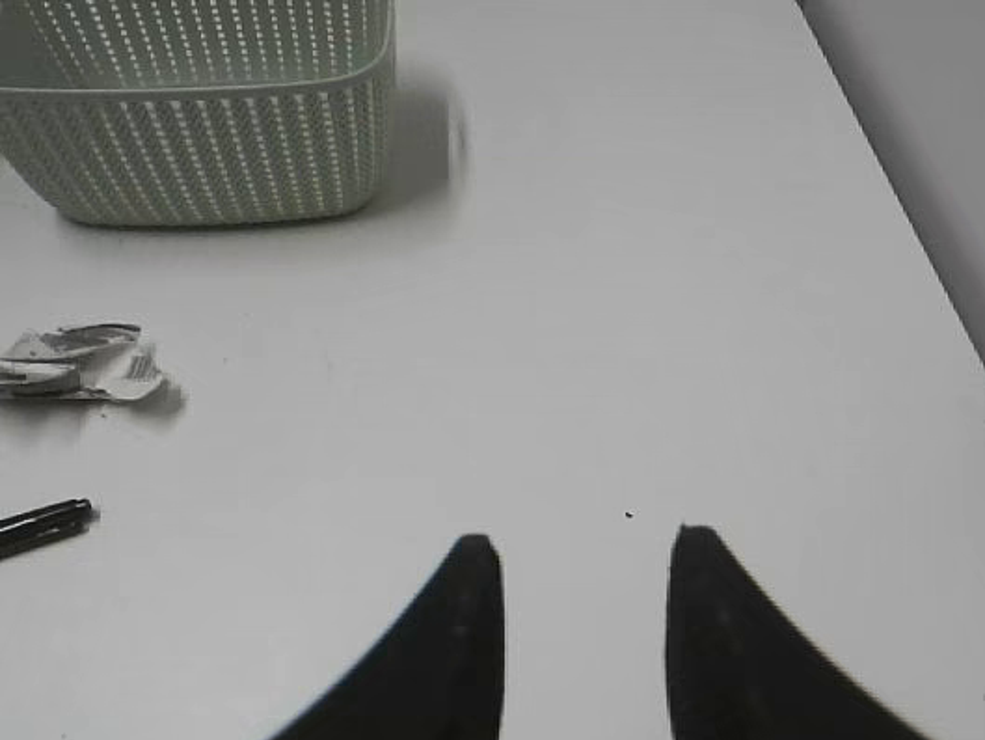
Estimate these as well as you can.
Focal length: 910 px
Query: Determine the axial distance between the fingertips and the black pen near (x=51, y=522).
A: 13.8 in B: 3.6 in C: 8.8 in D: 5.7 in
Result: C: 8.8 in
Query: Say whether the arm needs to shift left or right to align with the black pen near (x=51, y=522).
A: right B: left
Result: B: left
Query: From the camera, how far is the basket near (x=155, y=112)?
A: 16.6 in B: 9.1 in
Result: A: 16.6 in
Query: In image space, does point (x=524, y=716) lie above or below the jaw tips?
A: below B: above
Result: A: below
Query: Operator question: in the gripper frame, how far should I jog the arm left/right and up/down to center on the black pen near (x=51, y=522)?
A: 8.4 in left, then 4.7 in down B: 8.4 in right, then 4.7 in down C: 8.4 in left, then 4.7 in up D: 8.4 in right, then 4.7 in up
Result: A: 8.4 in left, then 4.7 in down
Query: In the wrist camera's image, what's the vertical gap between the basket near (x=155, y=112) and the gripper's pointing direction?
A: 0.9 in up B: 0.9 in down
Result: A: 0.9 in up
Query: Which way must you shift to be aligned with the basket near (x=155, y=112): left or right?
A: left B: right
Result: A: left
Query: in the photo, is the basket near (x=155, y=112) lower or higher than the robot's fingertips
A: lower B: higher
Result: B: higher
